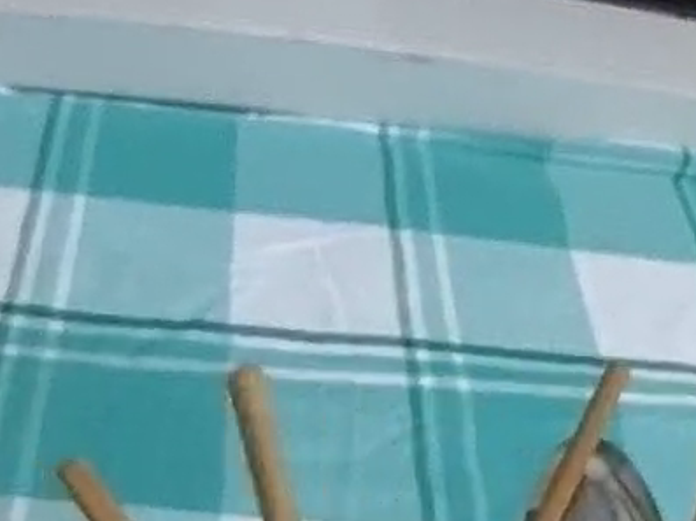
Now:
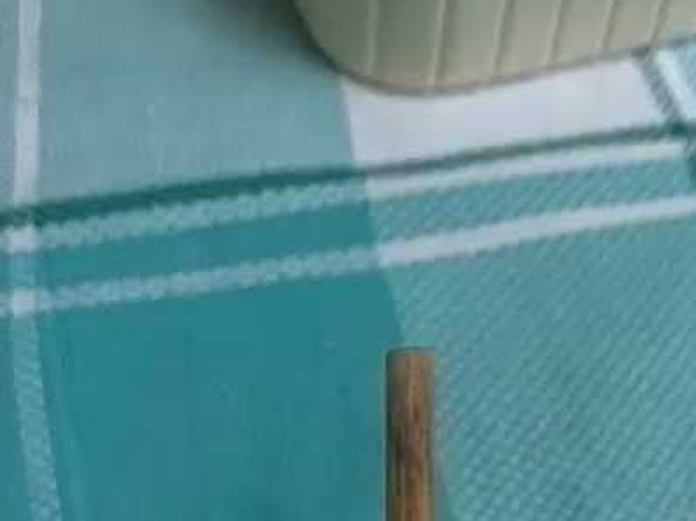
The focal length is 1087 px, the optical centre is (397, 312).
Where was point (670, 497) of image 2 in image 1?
out of view
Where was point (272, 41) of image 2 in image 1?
out of view
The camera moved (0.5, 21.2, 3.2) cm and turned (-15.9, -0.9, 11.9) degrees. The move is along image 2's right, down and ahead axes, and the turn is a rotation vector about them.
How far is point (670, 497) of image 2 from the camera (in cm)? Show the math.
Match in image 1: out of view, so can't triangulate
Depth ≈ 19.6 cm
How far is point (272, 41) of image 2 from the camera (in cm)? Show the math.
Match in image 1: out of view, so can't triangulate
Depth ≈ 25.2 cm
